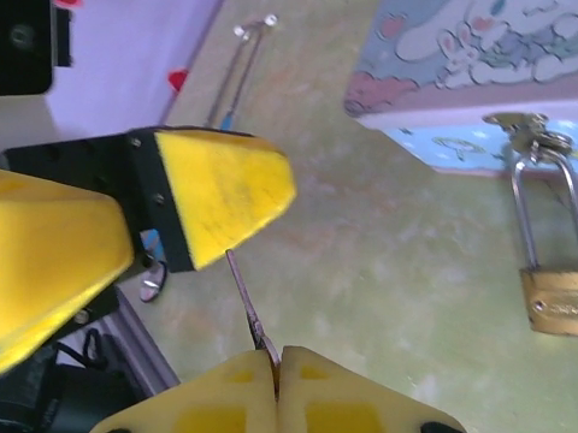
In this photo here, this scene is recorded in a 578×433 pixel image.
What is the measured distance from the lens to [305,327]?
306 millimetres

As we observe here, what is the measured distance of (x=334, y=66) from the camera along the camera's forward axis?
0.39m

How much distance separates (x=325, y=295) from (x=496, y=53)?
7.00 inches

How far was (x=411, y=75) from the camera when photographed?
207mm

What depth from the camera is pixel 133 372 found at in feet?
1.47

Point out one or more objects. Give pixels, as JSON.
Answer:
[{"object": "key", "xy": [255, 326]}]

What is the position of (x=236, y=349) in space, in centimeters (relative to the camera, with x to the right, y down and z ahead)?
(-3.9, 9.8, 35.0)

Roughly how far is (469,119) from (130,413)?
0.16 m

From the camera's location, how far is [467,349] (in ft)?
0.73

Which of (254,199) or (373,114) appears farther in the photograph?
(373,114)

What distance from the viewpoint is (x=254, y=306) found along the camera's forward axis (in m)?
0.35

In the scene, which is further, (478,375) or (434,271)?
(434,271)

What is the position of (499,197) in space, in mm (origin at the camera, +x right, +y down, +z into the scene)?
(105, -10, 238)

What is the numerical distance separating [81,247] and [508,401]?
0.613ft

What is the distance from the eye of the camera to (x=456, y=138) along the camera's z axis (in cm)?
21.1

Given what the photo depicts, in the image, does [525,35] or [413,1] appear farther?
[413,1]

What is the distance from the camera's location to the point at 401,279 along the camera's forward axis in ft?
0.87

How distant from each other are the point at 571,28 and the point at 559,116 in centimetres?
3.0
